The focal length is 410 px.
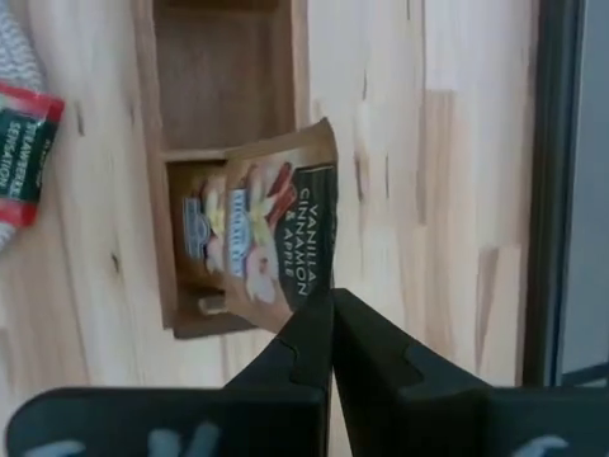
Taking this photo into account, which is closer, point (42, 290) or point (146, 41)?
point (146, 41)

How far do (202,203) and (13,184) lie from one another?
0.09m

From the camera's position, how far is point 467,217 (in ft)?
1.01

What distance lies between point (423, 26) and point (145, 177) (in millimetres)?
201

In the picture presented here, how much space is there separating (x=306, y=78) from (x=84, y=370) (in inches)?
7.98

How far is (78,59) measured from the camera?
8.19 inches

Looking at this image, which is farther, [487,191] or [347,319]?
[487,191]

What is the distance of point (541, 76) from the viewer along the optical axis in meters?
0.31

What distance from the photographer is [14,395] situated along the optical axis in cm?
22.1

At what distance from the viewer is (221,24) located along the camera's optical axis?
0.22 metres

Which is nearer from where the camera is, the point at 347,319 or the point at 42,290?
the point at 347,319

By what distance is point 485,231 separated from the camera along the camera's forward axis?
1.032ft

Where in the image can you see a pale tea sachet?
[263,229]

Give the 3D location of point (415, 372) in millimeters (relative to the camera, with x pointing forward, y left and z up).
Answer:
(63, -17, -22)

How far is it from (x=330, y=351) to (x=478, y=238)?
0.898ft

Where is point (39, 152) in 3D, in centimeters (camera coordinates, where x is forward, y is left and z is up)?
(19.9, 13.1, 3.7)

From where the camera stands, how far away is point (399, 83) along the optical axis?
27.2cm

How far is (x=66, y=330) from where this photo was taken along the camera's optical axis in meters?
0.23
